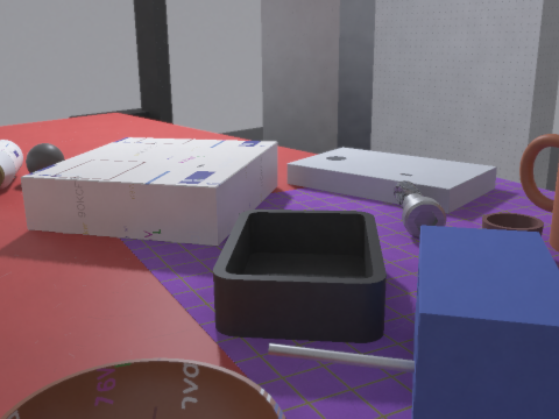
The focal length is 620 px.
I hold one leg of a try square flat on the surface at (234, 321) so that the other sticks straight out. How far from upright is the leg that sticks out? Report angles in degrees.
90
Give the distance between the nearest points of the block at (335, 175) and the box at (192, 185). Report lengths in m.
0.014
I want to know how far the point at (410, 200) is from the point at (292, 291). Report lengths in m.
0.210
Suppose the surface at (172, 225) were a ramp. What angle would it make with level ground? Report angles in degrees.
90
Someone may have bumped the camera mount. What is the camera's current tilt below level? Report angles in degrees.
17
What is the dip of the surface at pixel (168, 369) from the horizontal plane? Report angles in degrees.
84
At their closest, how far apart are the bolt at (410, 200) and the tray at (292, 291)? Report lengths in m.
0.051
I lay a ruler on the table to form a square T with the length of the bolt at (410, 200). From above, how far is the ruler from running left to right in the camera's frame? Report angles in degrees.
1
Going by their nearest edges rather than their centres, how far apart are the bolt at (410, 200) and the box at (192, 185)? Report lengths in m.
0.120
